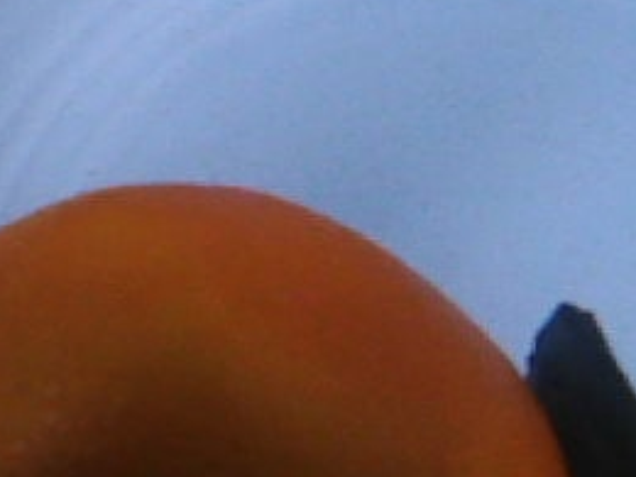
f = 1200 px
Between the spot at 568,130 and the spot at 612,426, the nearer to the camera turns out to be the spot at 612,426.
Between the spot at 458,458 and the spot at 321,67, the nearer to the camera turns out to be the spot at 458,458.
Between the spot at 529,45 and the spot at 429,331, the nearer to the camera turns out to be the spot at 429,331.
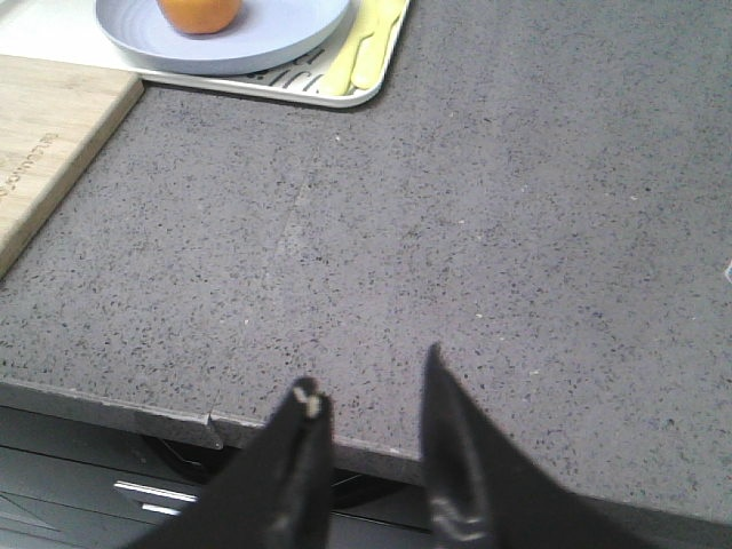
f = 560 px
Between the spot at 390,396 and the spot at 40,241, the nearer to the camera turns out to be the spot at 390,396.
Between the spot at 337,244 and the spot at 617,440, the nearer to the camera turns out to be the spot at 617,440.
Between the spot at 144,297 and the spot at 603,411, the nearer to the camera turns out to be the spot at 603,411.
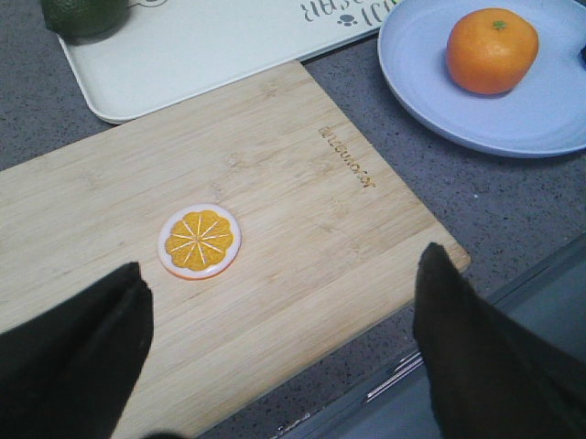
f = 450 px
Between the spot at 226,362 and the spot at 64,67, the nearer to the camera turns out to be the spot at 226,362.
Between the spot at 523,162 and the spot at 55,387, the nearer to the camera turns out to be the spot at 55,387.
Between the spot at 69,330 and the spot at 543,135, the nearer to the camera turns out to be the spot at 69,330.
